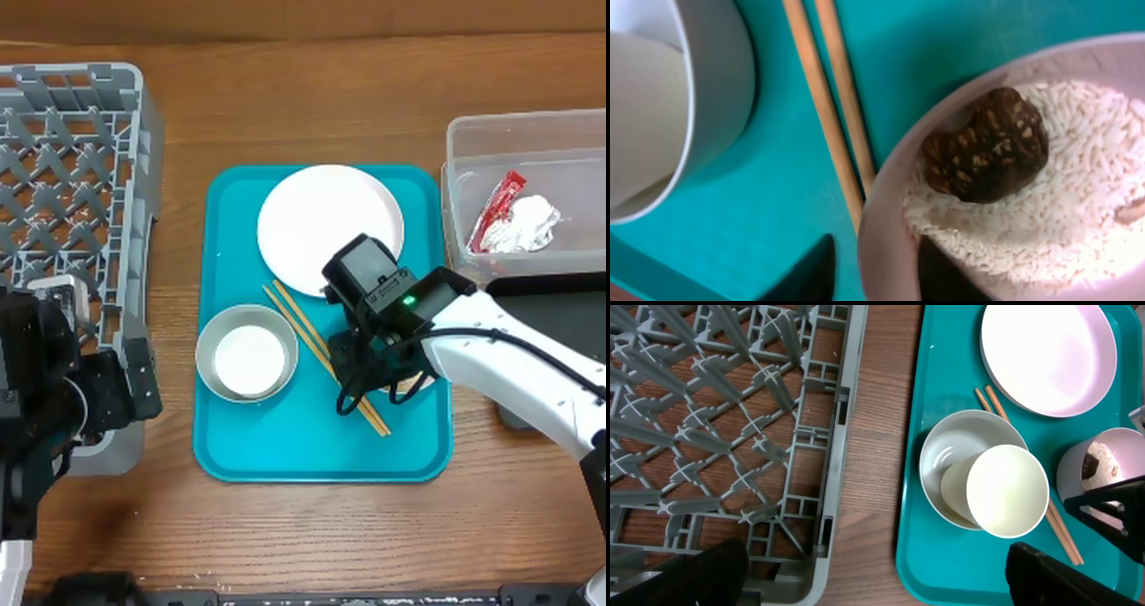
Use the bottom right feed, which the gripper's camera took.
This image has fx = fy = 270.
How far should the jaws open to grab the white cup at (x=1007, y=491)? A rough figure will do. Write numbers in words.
eight centimetres
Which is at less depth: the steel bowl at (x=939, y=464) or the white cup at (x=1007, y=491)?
the white cup
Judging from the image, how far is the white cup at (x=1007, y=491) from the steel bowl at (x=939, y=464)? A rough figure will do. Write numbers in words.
nine centimetres
